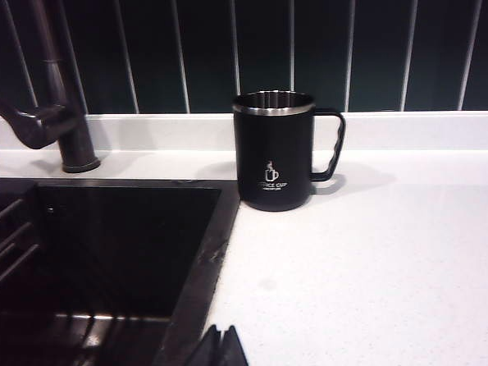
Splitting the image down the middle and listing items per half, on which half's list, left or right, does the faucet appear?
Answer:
left
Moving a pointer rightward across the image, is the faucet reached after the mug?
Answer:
no
